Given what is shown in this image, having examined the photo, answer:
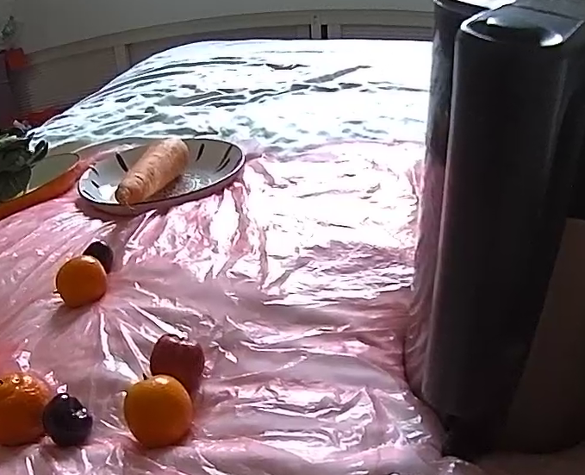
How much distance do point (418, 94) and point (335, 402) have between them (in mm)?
716

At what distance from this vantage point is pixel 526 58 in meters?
0.12

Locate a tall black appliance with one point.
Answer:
(552, 204)

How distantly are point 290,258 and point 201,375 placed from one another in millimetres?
133

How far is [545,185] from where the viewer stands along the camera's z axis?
0.468 ft

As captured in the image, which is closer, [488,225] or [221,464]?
[488,225]

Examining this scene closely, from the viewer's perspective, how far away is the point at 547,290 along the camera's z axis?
0.21 meters

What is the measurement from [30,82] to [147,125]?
1821 millimetres

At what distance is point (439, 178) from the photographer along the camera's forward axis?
0.24m

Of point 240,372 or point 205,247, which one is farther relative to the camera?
point 205,247

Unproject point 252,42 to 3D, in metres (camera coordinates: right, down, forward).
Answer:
(-0.120, -0.567, 1.461)

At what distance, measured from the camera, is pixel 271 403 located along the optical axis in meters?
0.28

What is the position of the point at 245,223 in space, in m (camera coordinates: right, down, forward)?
(-0.040, -0.013, 0.461)

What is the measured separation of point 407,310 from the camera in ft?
1.18

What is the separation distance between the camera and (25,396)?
0.28m

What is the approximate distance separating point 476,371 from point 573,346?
0.258ft

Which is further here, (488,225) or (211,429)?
(211,429)

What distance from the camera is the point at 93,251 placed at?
1.397 ft
